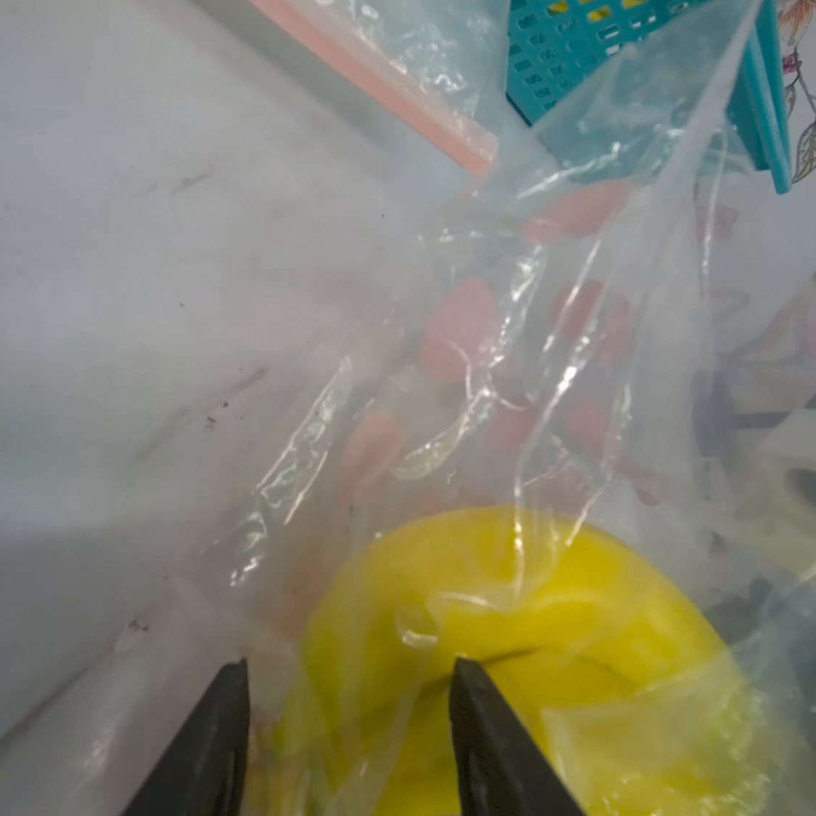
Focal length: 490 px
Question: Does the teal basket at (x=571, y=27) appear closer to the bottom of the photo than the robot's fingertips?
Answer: No.

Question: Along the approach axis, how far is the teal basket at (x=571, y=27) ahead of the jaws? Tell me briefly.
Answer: 204 mm.

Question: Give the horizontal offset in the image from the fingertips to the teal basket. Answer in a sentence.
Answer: My estimate is 97 mm right.

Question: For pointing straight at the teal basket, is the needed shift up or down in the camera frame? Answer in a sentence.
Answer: Head up to aim at the teal basket.

